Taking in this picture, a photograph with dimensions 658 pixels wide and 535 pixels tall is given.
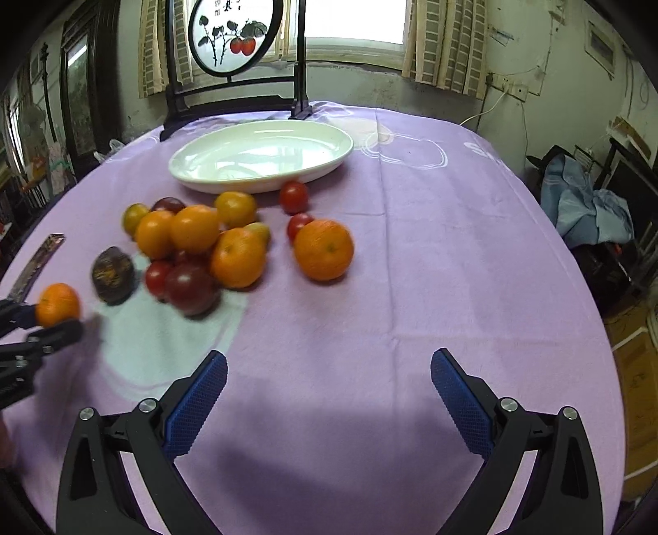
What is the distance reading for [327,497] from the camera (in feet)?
0.314

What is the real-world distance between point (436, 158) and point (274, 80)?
374 mm

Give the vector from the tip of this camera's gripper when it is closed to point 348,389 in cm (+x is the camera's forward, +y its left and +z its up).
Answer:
(0.9, -1.0, -2.7)

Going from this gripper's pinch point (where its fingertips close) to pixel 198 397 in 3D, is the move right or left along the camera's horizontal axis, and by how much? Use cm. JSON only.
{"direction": "left", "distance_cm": 5.0}

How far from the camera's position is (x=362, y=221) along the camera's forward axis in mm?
244

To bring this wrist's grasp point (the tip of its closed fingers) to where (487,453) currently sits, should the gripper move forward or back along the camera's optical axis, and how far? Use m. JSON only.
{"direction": "back", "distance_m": 0.077}

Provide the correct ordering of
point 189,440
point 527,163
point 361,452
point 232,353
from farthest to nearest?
point 527,163 > point 232,353 > point 361,452 > point 189,440

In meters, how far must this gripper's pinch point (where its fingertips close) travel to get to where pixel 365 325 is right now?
0.045

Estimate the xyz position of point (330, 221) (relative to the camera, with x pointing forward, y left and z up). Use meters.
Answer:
(0.181, 0.000, 0.043)

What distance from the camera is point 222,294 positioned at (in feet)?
0.589

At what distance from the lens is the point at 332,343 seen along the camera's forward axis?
0.158 metres

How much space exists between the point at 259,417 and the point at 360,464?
62 millimetres

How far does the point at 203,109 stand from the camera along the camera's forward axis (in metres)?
0.467

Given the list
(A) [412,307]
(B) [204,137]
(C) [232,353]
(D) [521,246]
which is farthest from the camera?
(B) [204,137]

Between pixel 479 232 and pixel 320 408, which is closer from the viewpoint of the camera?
pixel 320 408

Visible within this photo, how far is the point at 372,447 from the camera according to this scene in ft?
0.379

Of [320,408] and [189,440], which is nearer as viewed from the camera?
[189,440]

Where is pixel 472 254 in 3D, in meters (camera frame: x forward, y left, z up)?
(0.215, -0.136, 0.025)

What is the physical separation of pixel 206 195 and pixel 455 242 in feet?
0.925

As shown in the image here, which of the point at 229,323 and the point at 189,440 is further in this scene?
the point at 229,323

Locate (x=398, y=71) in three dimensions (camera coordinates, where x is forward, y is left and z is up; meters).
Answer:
(0.777, -0.290, 0.891)

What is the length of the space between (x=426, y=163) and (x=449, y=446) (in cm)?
36.3

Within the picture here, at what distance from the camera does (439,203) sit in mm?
269

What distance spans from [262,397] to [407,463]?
91 mm

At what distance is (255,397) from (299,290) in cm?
8.3

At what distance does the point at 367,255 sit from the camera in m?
0.212

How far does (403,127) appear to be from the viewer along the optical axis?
17.27 inches
